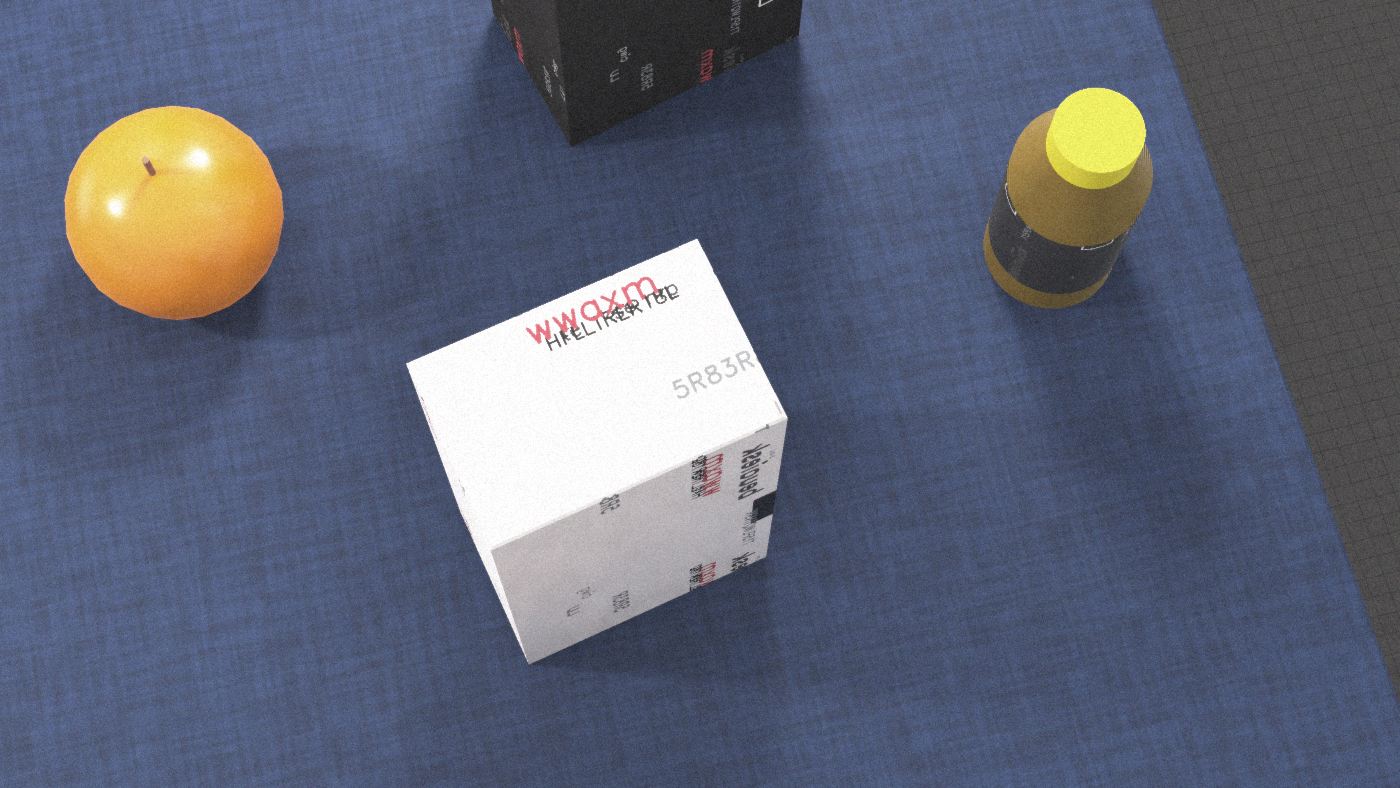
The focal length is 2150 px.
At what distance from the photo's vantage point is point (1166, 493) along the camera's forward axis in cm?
75.8

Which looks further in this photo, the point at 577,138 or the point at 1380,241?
the point at 1380,241

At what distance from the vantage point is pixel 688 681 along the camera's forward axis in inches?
28.96

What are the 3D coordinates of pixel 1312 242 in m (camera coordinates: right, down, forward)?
(0.463, -0.115, 1.627)

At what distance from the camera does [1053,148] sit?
27.38 inches

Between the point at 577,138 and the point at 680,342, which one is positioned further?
the point at 577,138

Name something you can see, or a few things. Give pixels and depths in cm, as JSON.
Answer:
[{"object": "box", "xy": [608, 447], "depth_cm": 59.5}]

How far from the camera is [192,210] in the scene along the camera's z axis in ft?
2.358

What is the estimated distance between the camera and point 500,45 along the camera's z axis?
0.812m

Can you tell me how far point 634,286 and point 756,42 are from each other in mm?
217

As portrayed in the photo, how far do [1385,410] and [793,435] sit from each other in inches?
37.29

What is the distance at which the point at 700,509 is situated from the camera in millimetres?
648

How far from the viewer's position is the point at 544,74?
77.6 cm

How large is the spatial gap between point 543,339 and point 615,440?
36 mm

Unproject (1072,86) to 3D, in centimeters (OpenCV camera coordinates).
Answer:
(14.0, -11.6, 80.8)

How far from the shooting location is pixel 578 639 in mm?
735

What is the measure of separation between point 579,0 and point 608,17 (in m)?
0.023

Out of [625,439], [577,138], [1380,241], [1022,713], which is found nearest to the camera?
[625,439]
